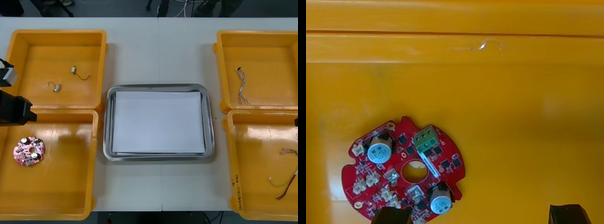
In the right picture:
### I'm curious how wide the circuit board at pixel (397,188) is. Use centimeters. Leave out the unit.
9.1

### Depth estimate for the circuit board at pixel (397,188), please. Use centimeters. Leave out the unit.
23.5

